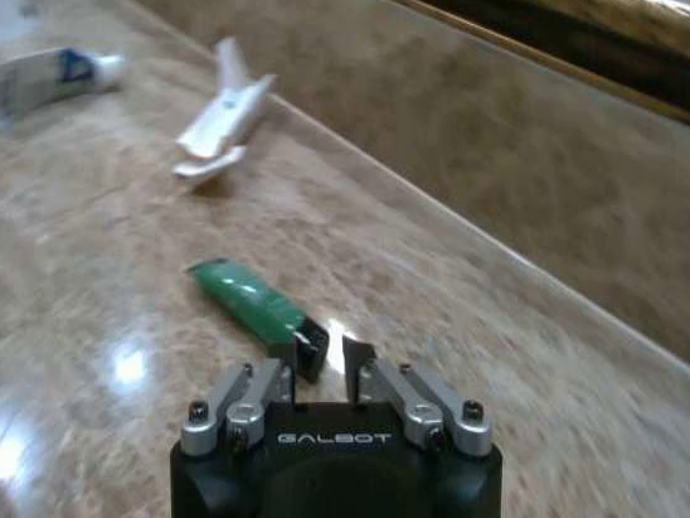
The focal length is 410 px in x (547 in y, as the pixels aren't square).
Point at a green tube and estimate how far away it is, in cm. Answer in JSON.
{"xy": [277, 322], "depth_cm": 25.1}
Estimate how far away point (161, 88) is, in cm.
48.6
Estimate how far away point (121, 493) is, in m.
0.19
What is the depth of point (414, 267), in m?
0.34
